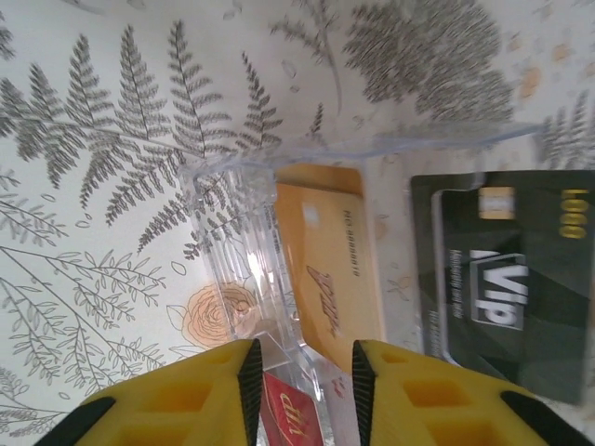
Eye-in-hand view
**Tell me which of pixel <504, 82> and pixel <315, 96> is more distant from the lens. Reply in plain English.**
Given pixel <504, 82> and pixel <315, 96>, the farther one from the lens is pixel <504, 82>.

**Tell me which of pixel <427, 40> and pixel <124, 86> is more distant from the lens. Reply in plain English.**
Given pixel <427, 40> and pixel <124, 86>, the farther one from the lens is pixel <427, 40>.

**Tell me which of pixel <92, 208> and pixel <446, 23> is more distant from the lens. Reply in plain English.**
Given pixel <92, 208> and pixel <446, 23>, the farther one from the lens is pixel <446, 23>.

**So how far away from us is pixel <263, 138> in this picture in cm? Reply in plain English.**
The camera sees pixel <263, 138> at a depth of 17.5 cm.

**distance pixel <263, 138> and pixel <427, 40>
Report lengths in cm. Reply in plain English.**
distance from pixel <263, 138> to pixel <427, 40> is roughly 10.2 cm

